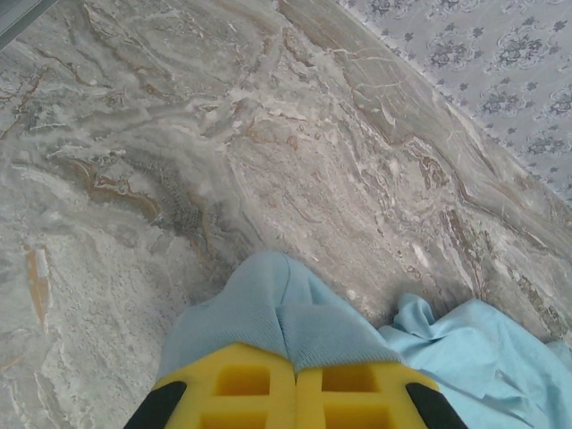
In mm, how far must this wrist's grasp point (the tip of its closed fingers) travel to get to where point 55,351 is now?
217

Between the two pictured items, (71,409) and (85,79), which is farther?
(85,79)

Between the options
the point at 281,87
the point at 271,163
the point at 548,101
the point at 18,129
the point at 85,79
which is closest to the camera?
the point at 18,129

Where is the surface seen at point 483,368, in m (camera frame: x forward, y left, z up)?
(0.363, -0.201, -0.161)

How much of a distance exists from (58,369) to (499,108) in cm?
62.1

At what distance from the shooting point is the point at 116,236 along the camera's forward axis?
0.266m

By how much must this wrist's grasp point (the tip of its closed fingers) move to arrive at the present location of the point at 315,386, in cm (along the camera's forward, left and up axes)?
(-3.0, -0.3, 0.4)

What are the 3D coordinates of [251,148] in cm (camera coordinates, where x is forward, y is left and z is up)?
(34.2, 3.8, 6.4)

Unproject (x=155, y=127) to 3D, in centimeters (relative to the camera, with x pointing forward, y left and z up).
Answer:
(30.2, 11.6, 7.6)

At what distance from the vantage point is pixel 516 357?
40.3 centimetres

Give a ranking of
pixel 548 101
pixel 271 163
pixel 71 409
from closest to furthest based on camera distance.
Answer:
pixel 71 409, pixel 271 163, pixel 548 101

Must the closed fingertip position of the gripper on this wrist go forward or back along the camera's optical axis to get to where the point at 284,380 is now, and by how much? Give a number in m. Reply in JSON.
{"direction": "back", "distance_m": 0.028}

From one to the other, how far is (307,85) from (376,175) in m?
0.131

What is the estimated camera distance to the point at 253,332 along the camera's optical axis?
3.25 inches

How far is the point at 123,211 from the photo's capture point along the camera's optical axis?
27.3 cm

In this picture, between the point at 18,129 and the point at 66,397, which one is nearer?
the point at 66,397

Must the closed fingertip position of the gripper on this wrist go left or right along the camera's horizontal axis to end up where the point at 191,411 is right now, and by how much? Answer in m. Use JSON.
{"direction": "left", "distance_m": 0.017}

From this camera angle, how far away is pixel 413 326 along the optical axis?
0.341 meters

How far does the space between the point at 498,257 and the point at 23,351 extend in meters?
0.527

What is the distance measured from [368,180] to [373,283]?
0.117 metres

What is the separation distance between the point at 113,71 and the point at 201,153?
0.325ft

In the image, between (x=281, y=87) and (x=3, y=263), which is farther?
(x=281, y=87)

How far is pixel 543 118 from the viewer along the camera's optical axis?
51.9 cm

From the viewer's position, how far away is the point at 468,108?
54.1 centimetres

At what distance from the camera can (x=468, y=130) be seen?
0.526 metres

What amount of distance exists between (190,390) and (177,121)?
0.945 ft

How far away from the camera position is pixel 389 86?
464mm
